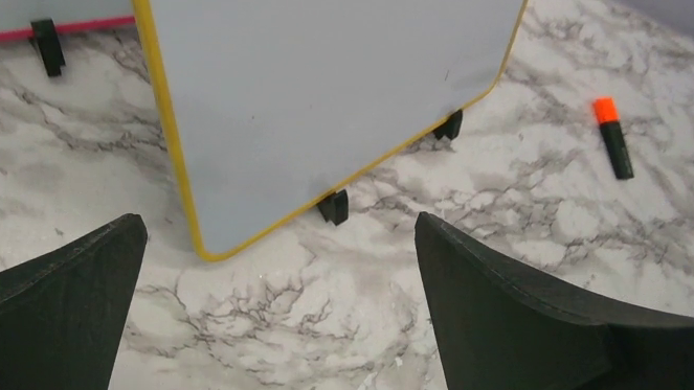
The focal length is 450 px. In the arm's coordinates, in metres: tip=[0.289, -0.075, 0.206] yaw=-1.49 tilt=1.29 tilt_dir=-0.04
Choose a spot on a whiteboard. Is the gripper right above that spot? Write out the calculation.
Whiteboard: at (328, 19)
Spot straight below the gripper: (175, 292)
Error right in the picture ≈ 0.044 m
Error up in the picture ≈ 0.133 m
Picture right, in the arm's axes = (cos(yaw), sin(yaw)) = (cos(-1.49), sin(-1.49)) = (0.081, -0.997)
Picture up, in the arm's axes = (-sin(yaw), cos(yaw)) = (0.997, 0.081)
Move = error right × picture right + error up × picture up = 0.044 × (0.081, -0.997) + 0.133 × (0.997, 0.081) = (0.136, -0.033) m
Goal = tip + move = (0.289, -0.075) + (0.136, -0.033) = (0.425, -0.108) m
Distance to move = √(0.136² + (-0.033)²) = 0.140 m
Lined up (within 0.02 m)? 0.140 ≥ 0.02, so no
